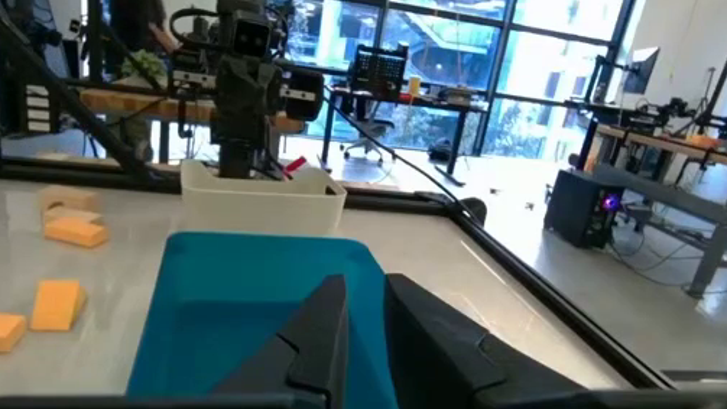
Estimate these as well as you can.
> Point (179, 299) — depth (m)?
About 0.42 m from the camera.
> Between point (604, 107) and point (587, 22), which is nearer the lens?
Point (604, 107) is in front.
> How big is the depth gap between point (601, 164) and point (681, 304) (m)?
Close to 0.92 m.
> Please report the distance between the lens and point (539, 59). Give it in m.
Around 4.80 m.
> Depth to point (373, 29), please. Give it in m.
I'd say 4.49 m.
> I'd like to know the distance between point (373, 29) and point (179, 299). Give it in m.
My estimate is 4.43 m.
> dist point (604, 107) to point (587, 22) (m)?
It comes to 1.54 m.
> What's the straight distance from point (681, 304) over to point (539, 59) (m)?
Somewhere around 2.83 m.
